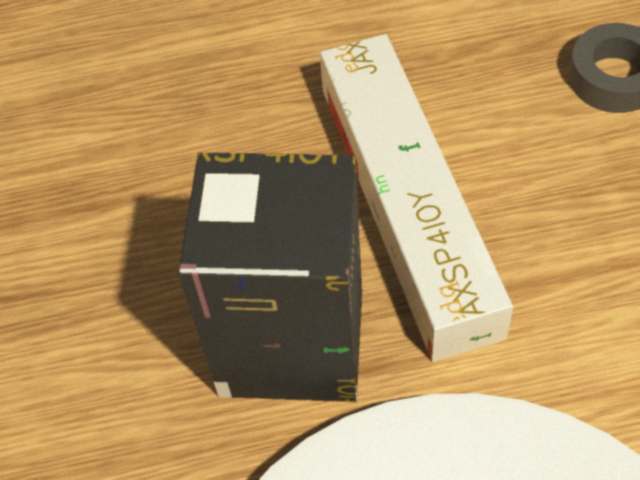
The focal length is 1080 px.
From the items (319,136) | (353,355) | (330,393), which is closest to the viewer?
(353,355)

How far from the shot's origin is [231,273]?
0.457 meters

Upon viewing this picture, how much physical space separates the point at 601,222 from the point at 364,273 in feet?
0.453

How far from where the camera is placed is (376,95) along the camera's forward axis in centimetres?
62.2

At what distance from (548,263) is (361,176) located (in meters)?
0.117

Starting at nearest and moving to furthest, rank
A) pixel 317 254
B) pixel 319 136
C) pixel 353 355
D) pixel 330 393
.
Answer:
pixel 317 254, pixel 353 355, pixel 330 393, pixel 319 136

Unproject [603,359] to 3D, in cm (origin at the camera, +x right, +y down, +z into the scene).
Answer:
(14.9, 6.3, 56.6)

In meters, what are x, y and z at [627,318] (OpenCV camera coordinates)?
(0.165, 0.042, 0.578)

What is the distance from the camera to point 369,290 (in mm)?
596

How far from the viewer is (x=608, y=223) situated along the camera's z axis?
0.611 metres

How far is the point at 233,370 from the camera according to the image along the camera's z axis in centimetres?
53.7

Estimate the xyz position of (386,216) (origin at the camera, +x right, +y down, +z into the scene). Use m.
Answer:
(0.036, -0.013, 0.580)

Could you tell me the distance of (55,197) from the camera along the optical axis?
25.32 inches

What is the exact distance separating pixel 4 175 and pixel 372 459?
0.290m

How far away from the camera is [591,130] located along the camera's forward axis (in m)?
0.646

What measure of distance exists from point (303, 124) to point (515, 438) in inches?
9.40

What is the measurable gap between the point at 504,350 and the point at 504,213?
0.087 metres

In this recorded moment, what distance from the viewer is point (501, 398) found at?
536 mm

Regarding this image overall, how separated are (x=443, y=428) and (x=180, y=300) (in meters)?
0.165

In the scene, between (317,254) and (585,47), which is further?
(585,47)

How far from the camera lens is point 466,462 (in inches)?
20.83

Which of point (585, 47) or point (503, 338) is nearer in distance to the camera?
point (503, 338)
